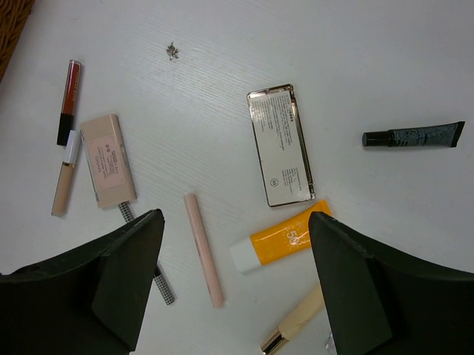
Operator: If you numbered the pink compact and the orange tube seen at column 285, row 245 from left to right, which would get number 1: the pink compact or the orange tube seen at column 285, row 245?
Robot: the pink compact
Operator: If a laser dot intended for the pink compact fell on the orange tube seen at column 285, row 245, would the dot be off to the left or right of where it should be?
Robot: right
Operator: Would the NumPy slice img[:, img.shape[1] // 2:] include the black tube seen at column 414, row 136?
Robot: yes
